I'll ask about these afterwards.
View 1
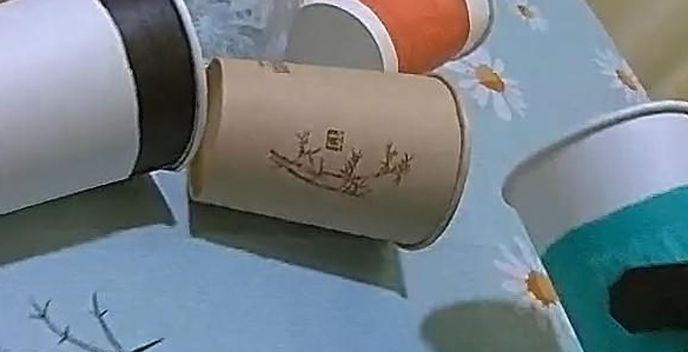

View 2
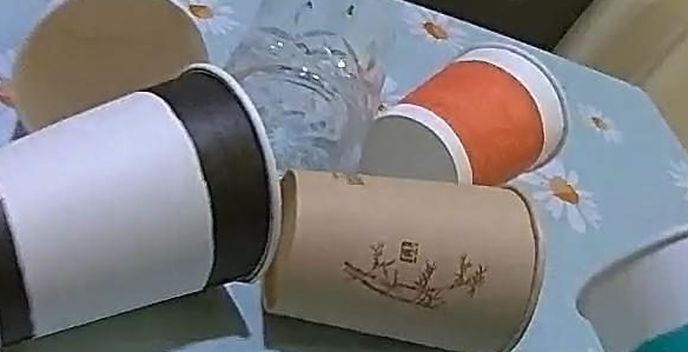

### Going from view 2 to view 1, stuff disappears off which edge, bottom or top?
Top

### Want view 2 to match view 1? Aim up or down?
Down

